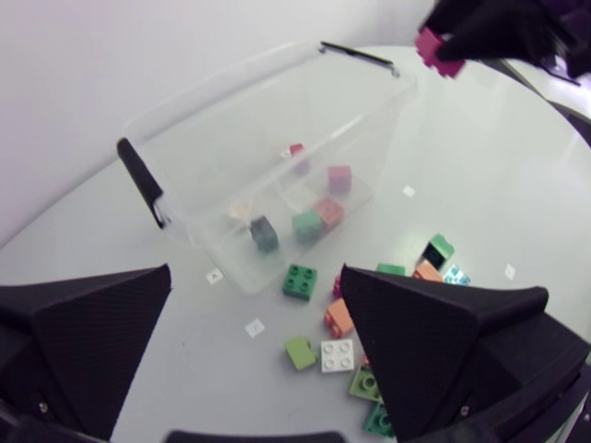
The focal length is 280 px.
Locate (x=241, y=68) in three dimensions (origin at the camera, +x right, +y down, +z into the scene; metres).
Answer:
(-0.060, -0.184, 0.295)

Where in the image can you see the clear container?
(229,101)

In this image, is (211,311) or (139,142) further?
(211,311)

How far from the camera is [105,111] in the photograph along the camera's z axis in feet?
1.401

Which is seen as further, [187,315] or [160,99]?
[160,99]

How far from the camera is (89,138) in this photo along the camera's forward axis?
17.06 inches

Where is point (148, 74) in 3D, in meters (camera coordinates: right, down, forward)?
(-0.288, -0.296, 0.447)

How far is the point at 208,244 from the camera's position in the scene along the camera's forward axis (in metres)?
0.165

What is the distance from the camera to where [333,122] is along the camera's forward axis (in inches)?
15.52

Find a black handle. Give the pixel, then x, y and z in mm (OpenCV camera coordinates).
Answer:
(144, 185), at (-105, -25, 174)

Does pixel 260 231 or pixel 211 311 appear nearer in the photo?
pixel 260 231

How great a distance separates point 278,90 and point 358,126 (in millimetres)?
185

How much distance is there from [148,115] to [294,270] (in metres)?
0.235

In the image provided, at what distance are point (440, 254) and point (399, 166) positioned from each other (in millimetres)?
173

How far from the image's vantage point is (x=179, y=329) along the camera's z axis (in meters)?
0.289

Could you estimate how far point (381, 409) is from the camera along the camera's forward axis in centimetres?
21.7

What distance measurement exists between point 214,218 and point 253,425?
8.63 inches

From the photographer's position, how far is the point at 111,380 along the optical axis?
0.052m

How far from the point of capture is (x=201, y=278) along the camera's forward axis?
1.079 feet
